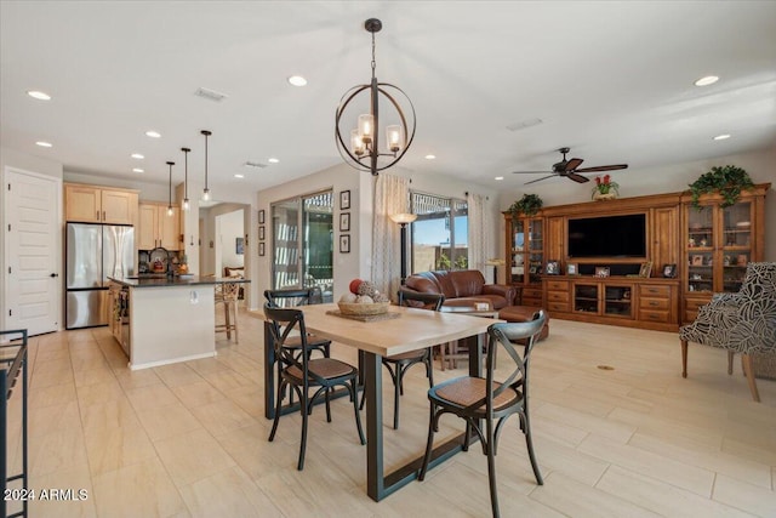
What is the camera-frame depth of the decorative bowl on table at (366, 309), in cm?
238.7
